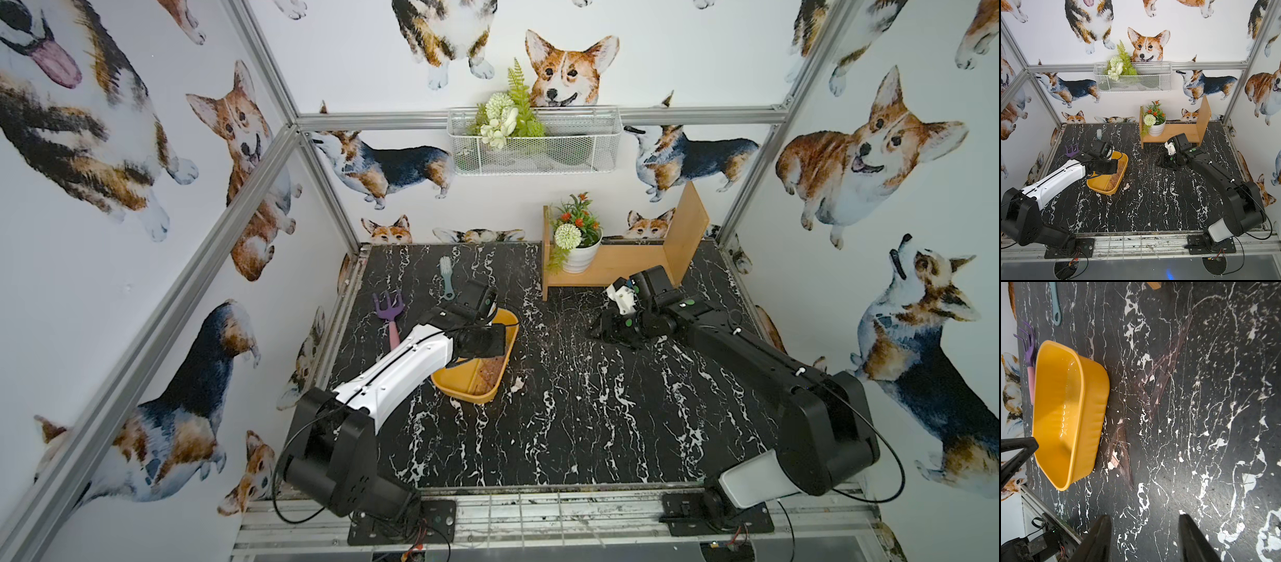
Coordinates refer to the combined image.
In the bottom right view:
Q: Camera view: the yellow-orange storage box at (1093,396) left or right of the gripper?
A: Left
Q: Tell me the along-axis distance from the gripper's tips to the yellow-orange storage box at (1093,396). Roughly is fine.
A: Approx. 20 cm
